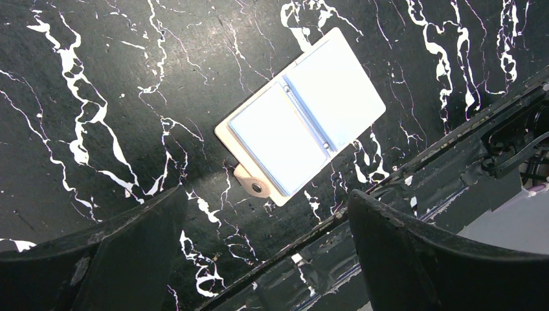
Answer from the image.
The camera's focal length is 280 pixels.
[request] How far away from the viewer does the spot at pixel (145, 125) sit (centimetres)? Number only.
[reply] 24
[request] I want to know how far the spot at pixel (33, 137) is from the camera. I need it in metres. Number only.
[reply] 0.21
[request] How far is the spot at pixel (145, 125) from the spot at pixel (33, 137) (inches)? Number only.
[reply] 3
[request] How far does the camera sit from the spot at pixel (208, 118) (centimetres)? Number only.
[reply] 25
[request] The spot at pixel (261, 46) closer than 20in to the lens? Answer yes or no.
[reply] yes
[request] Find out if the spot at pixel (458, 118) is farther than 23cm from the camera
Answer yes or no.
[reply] yes
